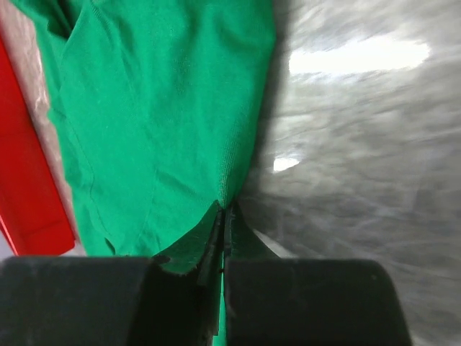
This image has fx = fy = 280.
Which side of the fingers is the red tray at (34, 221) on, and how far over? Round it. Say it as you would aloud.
left twenty-nine centimetres
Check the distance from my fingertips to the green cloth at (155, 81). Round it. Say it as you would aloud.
eight centimetres
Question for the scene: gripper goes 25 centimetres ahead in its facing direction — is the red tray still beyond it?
no
